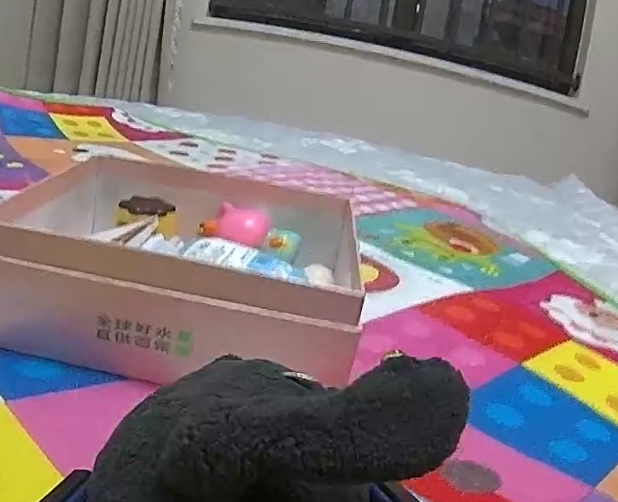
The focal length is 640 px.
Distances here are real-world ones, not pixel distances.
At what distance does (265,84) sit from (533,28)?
1.040 m

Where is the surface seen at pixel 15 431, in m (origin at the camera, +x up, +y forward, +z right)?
(-0.073, 0.235, -0.120)

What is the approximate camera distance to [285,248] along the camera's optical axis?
1.474 ft

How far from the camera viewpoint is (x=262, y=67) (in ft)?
7.203

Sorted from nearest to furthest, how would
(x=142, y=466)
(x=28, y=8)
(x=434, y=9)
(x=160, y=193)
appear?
(x=142, y=466) < (x=160, y=193) < (x=28, y=8) < (x=434, y=9)

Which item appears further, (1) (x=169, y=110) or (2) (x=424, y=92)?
(2) (x=424, y=92)

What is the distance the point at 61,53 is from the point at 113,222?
190.3 cm

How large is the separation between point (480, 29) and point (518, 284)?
6.240ft

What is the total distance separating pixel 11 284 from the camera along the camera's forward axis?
0.287m

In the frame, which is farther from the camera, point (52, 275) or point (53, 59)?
point (53, 59)

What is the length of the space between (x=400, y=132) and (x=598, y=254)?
1.502m

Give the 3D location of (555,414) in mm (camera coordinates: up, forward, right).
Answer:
(-91, 346, 147)

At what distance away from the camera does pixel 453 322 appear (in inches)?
17.93

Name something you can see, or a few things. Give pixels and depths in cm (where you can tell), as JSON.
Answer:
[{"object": "open pink box", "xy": [164, 314], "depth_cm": 28.9}, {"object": "black plush toy", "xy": [262, 499]}]

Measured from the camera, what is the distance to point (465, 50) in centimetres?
223.1

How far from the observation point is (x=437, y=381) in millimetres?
82

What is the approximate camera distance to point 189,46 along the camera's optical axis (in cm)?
217.3

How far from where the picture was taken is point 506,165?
7.437ft
